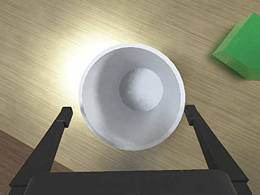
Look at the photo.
1. How far away does the cup at [131, 96] sit from the point where this was shot?
A) 95mm
B) 208mm
B) 208mm
2. Need the closer of the point at [18, 57] and the block at [253, 49] to the camera.
A) the block at [253, 49]
B) the point at [18, 57]
A) the block at [253, 49]
3. What's nearer the camera in this picture, the point at [17, 88] or the point at [155, 23]?
A) the point at [155, 23]
B) the point at [17, 88]
A) the point at [155, 23]
4. what is distance of the point at [71, 145] to the camera
A) 234mm
B) 160mm
A) 234mm
5. I want to know how far the point at [49, 46] is from the camera.
A) 1019mm
B) 2181mm
C) 223mm
D) 477mm
C) 223mm
6. Identify the one closer to the camera: the point at [216, 14] or the point at [1, 59].
A) the point at [216, 14]
B) the point at [1, 59]
A) the point at [216, 14]
